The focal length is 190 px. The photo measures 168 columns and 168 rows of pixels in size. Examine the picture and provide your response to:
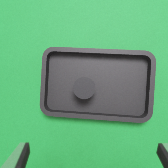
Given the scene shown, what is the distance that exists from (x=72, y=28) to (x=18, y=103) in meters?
0.134

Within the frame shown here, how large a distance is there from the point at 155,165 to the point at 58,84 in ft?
0.569

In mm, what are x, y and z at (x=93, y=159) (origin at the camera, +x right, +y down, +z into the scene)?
(13, 106, 270)

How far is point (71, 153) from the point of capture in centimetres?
27.2

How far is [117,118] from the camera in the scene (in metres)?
0.248

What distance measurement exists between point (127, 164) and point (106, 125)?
0.201ft

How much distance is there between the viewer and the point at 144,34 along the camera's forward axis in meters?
0.265

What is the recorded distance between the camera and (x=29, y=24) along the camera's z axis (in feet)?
0.896

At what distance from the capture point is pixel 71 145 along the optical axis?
0.272 metres

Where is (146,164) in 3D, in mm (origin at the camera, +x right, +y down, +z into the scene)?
(85, 110, 266)

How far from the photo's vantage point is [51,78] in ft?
0.883

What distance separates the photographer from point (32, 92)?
27.4cm

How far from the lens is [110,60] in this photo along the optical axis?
0.264 m

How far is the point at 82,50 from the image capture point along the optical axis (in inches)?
9.84

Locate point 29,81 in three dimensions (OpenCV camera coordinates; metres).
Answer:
(-0.079, -0.004, 0.274)

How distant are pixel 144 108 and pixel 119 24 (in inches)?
4.71
